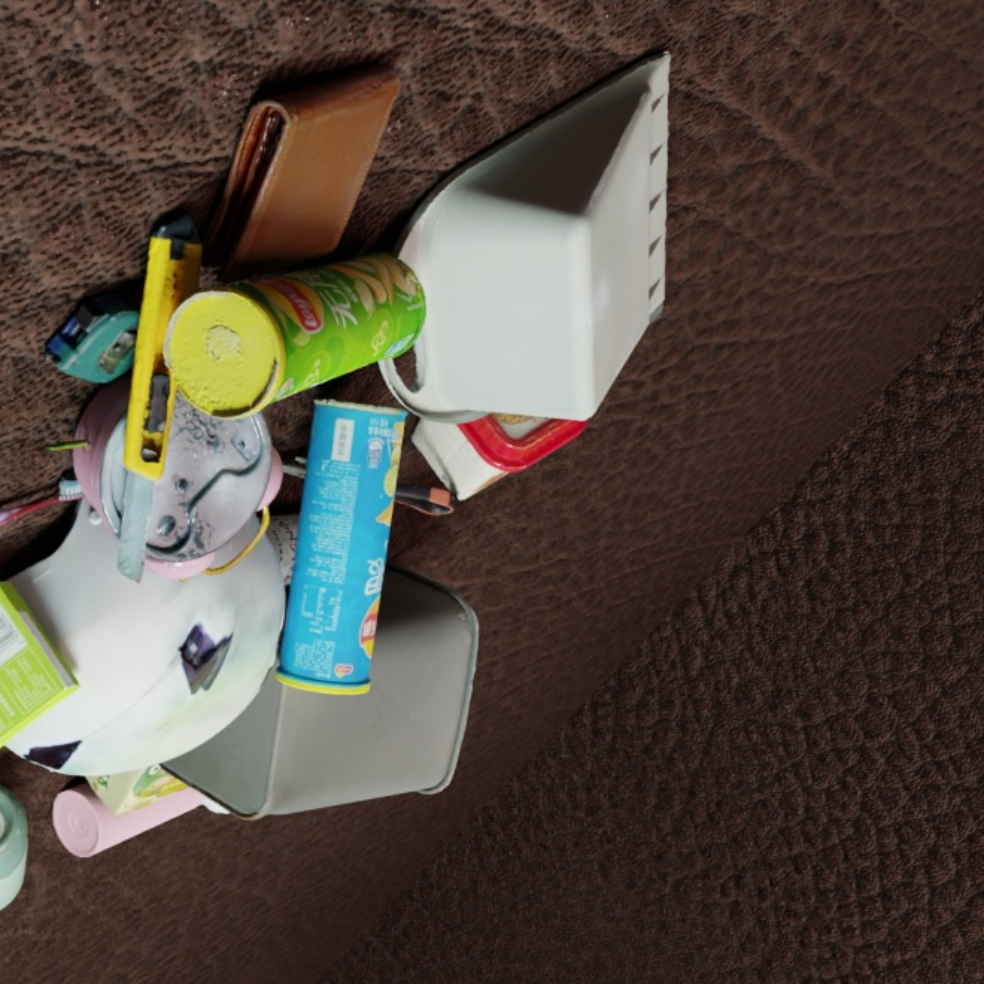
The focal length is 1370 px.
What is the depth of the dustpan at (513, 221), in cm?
99.8
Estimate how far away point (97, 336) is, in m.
0.756
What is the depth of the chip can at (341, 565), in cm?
100.9
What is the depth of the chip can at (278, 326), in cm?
81.9
